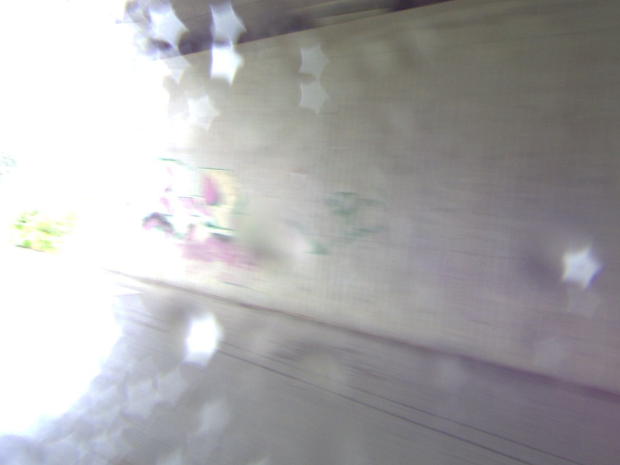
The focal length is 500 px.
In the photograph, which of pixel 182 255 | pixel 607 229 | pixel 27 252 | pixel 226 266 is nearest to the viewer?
pixel 607 229

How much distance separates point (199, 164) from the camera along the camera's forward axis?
27.7 feet

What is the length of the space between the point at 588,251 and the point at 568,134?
1.22 m

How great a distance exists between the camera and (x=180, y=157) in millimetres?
8738

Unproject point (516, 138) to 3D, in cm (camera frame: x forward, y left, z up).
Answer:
(554, -233, 103)

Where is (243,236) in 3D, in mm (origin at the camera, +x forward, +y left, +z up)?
(7836, 1028, -55)

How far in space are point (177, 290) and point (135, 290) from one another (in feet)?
2.04

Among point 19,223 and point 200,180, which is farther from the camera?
point 19,223

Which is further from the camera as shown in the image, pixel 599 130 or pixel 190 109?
pixel 190 109

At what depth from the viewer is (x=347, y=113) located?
6829 mm

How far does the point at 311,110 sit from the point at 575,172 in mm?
3633

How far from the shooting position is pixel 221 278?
8.01 meters

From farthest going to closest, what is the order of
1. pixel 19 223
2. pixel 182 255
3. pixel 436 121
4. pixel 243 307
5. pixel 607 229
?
pixel 19 223 → pixel 182 255 → pixel 243 307 → pixel 436 121 → pixel 607 229

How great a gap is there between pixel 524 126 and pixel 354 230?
2.44 m

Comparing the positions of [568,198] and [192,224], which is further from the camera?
[192,224]

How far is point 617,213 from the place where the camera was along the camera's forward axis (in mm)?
4919

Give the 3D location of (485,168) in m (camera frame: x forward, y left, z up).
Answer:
(5.72, -2.04, 0.72)

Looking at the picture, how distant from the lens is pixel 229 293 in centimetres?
790

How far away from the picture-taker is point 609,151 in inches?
197

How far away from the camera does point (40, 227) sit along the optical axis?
1270 centimetres

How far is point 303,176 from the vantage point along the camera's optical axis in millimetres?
7192

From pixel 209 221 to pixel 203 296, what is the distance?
120cm

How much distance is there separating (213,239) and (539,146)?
502 cm
